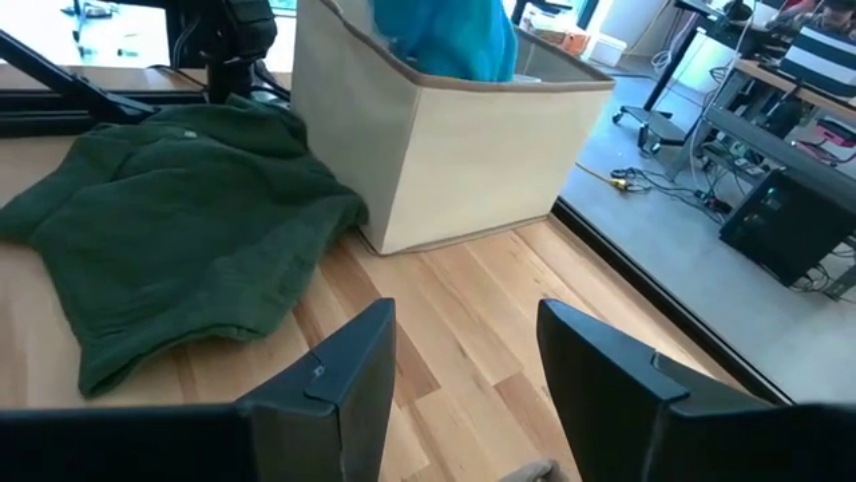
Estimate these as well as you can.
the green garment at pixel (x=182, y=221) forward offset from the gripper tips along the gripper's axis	29.7 centimeters.
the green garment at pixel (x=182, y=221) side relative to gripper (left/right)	Left.
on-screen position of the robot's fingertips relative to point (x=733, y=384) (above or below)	Above.
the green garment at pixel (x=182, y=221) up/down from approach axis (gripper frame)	Down: 7.0 centimeters.
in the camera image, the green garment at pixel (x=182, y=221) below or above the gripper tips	Above.
